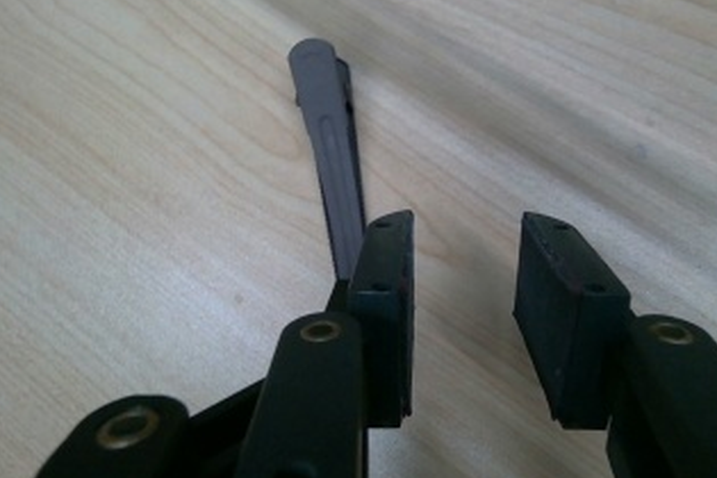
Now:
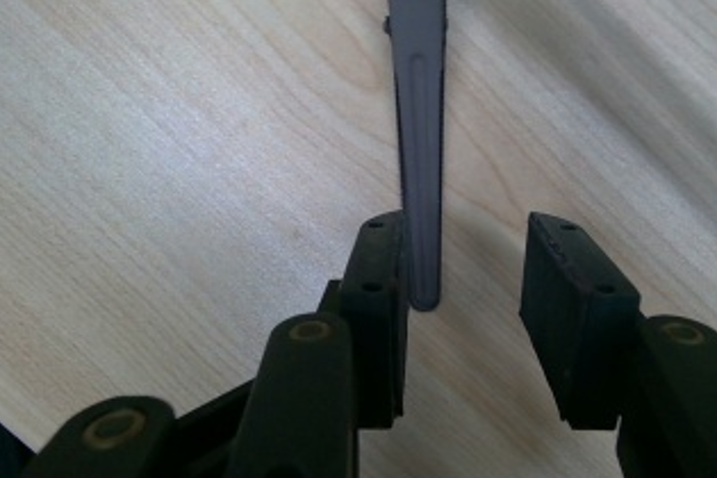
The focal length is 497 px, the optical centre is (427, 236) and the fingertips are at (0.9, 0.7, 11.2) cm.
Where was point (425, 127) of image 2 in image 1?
[341, 175]
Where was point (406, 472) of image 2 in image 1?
out of view
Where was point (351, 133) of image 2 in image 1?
[281, 198]
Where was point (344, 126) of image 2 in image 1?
[274, 193]
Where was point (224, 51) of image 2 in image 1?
[168, 149]
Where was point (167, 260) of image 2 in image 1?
[120, 343]
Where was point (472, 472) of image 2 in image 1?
out of view
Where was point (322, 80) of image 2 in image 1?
[252, 158]
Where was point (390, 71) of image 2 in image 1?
[307, 138]
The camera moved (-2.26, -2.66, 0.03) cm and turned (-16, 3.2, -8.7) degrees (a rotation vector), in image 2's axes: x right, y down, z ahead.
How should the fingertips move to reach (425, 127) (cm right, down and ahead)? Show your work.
Same point in image 1: (341, 175)
Lens distortion: small
With the camera's turn undone = (341, 175) rotated by (16, -3.2, 8.7) degrees = (326, 8)
Parallax in y = 8 - 127 = -119 px
Pixels from centre = 8 - 236 = -228 px
Depth = (focal length * move down - pixels from centre * move ahead) / parallax = (497 * (-2.66) - (-228) * 0.03) / (-119) = (-1322.02 - (-6.84)) / (-119) = -1315.18 / (-119) = 11.1 cm
Right of the camera = (x - centre x) * depth / focal length = (425 - 427) * 11.1 / 497 = 0.0 cm
Down from the camera = (y - centre y) * depth / focal length = (127 - 236) * 11.1 / 497 = -2.4 cm
From the fingertips = (right, down, depth) - fingertips = (0.0, -2.4, 11.1) - (0.9, 0.7, 11.2) = (-0.9, -3.1, -0.1) cm
Between the fingers? no
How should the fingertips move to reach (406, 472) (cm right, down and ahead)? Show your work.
Same point in image 1: out of view, so can't triangulate
Estimated depth ~ 12.7 cm
Right of the camera = (x - centre x) * depth / focal length = (406 - 427) * 12.7 / 497 = -0.5 cm
Down from the camera = (y - centre y) * depth / focal length = (472 - 236) * 12.7 / 497 = 6.0 cm
From the fingertips = (right, down, depth) - fingertips = (-0.5, 6.0, 12.7) - (0.9, 0.7, 11.2) = (-1.4, 5.3, 1.5) cm
Between the fingers? no
